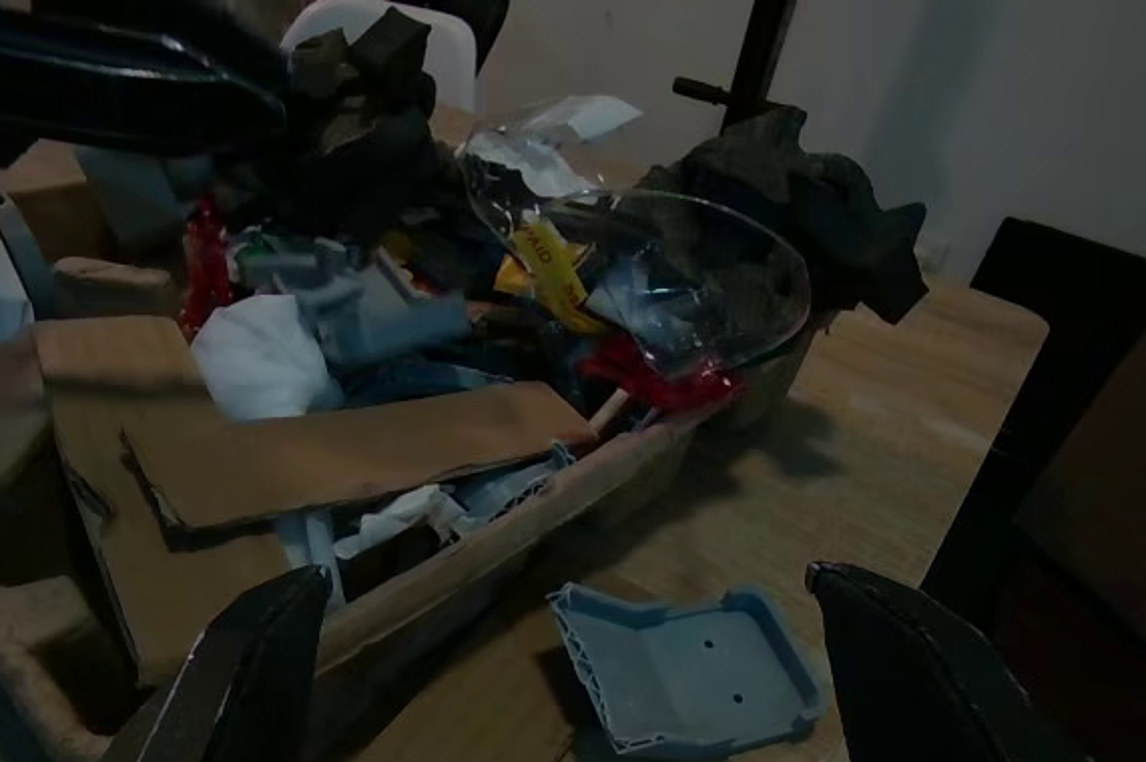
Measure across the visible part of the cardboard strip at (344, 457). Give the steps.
True span ≈ 12.1 cm
Edges: (149, 479), (590, 431)
Span in pixels = √((590 - 149)² + (479 - 431)²) = 444 px
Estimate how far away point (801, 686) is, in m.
0.24
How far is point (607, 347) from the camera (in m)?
0.27
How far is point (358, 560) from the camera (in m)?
0.19
